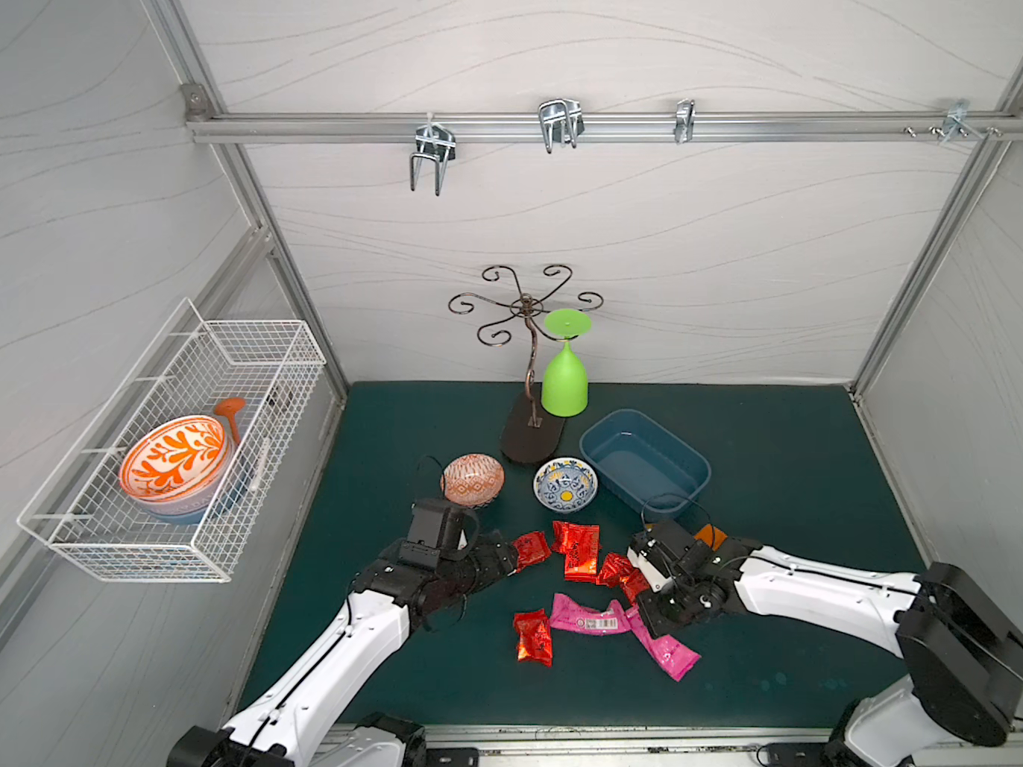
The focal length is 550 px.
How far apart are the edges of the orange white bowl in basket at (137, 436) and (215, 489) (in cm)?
13.1
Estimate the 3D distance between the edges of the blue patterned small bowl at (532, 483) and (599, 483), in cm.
12.8
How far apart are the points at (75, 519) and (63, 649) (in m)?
0.148
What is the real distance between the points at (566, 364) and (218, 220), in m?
0.600
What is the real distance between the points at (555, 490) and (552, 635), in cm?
28.4
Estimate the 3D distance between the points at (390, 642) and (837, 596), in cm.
44.6
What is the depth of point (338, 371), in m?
1.215
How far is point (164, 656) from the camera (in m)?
0.721
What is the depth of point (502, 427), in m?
1.151
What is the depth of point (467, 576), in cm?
72.3
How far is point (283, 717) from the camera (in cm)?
43.8
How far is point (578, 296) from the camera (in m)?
0.922
